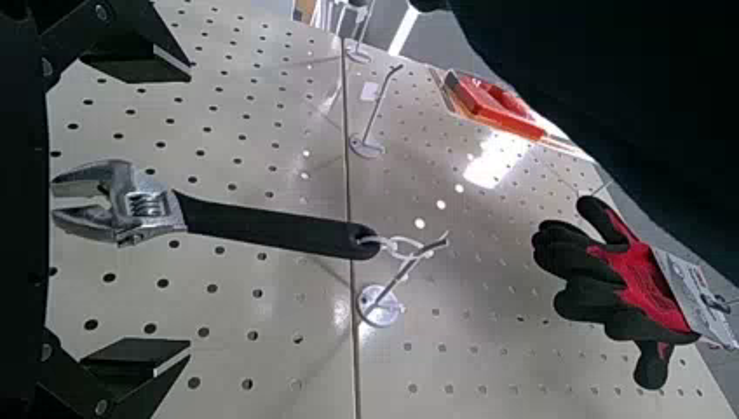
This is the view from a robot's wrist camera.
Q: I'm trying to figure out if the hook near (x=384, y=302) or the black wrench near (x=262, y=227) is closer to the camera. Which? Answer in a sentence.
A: It looks like the black wrench is nearer.
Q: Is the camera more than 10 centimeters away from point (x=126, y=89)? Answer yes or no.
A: yes
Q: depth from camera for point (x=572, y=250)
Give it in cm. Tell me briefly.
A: Maybe 26.9 centimeters.
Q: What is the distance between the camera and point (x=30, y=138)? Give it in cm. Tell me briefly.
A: Looks like 6.6 centimeters.
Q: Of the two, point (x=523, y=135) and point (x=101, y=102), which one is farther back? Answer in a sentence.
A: Point (x=523, y=135) sits farther back.
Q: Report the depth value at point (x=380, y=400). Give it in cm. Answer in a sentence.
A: It's about 24.3 centimeters away.
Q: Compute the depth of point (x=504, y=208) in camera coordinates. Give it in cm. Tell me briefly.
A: Around 42.1 centimeters.
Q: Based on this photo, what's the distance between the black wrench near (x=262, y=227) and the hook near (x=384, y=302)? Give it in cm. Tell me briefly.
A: approx 13.6 centimeters
